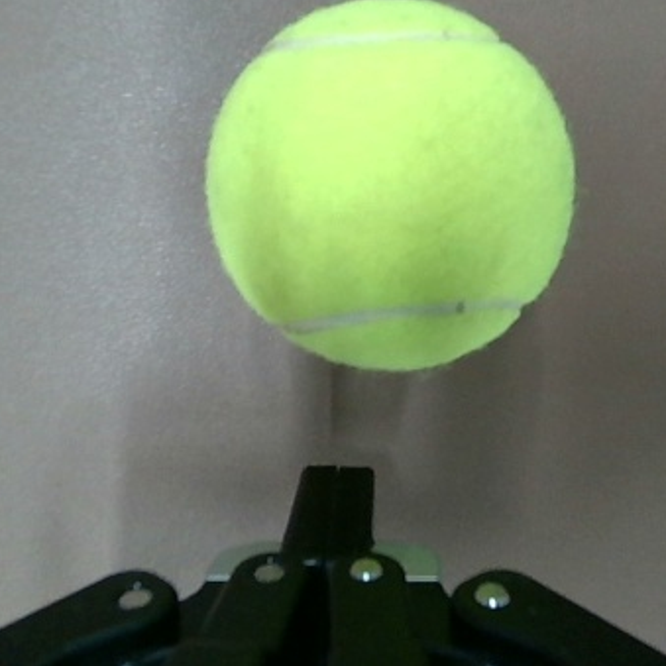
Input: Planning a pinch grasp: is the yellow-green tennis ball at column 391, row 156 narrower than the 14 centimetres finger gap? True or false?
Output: true
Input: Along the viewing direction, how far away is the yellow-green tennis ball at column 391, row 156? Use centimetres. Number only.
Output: 11.2
